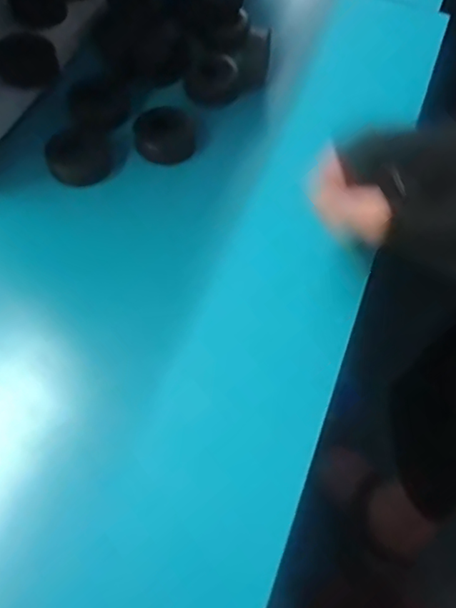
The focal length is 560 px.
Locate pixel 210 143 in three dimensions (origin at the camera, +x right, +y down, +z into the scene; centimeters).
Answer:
(-1.2, -10.8, 36.8)

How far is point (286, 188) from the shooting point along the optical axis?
366mm

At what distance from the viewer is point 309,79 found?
406 millimetres

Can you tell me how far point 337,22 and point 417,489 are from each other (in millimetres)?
454

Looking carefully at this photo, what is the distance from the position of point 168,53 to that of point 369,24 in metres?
0.17

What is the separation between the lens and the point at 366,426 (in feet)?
1.98

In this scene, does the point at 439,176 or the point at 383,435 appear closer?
the point at 439,176

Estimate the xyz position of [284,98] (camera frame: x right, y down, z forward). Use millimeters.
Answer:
(40, -147, 391)

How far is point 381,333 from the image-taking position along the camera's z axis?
1.970 ft

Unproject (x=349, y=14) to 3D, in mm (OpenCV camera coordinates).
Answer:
(97, -231, 431)

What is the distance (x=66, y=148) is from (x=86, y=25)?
0.10 meters

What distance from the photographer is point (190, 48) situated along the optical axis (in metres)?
0.38

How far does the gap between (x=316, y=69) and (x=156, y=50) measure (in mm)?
122

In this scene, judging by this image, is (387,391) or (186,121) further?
(387,391)

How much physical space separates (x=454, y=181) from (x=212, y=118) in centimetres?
18.0

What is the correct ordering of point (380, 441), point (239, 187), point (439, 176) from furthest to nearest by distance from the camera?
1. point (380, 441)
2. point (239, 187)
3. point (439, 176)

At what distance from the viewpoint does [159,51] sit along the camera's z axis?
372 millimetres

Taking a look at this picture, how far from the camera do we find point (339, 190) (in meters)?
0.27

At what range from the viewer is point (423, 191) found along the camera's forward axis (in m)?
0.26

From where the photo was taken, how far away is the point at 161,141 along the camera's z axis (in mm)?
350

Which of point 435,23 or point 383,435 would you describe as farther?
point 383,435

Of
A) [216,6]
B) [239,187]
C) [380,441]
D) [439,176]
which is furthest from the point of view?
[380,441]

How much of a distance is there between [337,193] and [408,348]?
36.8 centimetres
